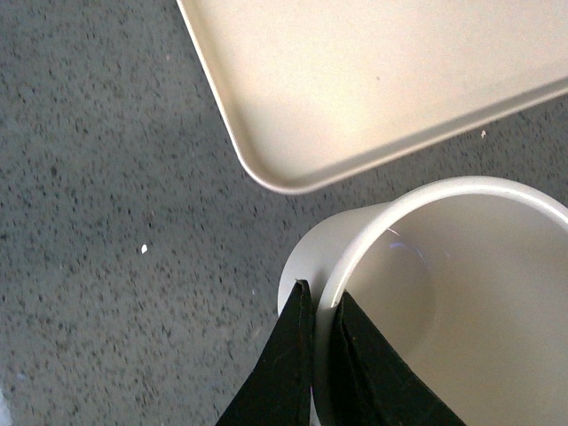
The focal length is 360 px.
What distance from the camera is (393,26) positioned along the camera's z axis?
0.238m

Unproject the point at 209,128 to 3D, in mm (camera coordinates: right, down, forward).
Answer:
(-45, -55, 215)

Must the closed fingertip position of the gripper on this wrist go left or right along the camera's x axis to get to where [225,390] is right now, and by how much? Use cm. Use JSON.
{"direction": "left", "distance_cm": 4.1}

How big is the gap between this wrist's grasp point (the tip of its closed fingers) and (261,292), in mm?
109

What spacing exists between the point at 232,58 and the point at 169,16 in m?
0.048

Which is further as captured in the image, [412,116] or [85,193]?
[412,116]

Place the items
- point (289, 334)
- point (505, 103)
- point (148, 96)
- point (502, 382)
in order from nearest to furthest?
point (289, 334)
point (502, 382)
point (148, 96)
point (505, 103)

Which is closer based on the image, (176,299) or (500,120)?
(176,299)

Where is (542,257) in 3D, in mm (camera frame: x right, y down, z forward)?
(81, 12, 109)

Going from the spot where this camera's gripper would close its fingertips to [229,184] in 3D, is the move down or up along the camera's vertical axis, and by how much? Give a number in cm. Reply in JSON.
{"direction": "up", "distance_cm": 4.2}

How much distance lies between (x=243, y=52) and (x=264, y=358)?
0.205 meters

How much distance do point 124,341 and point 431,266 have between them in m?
0.166

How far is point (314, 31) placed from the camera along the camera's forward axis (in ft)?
0.762

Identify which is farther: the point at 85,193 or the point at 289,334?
the point at 85,193

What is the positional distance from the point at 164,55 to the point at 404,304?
20.0 cm

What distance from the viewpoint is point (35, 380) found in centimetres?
18.4

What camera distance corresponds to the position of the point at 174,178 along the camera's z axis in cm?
20.8

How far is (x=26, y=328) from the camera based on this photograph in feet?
0.612

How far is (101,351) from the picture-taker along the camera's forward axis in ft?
0.624

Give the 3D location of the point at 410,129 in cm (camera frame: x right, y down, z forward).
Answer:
(8.3, -5.8, 23.1)

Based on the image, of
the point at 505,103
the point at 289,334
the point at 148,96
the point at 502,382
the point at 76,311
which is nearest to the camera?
the point at 289,334

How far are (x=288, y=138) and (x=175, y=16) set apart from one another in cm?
10.6

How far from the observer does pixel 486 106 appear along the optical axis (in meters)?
0.239

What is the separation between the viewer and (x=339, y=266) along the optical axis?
0.084 m

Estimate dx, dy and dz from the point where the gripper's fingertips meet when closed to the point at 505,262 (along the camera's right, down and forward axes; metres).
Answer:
(0.071, -0.006, 0.025)

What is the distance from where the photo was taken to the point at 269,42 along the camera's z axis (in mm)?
227
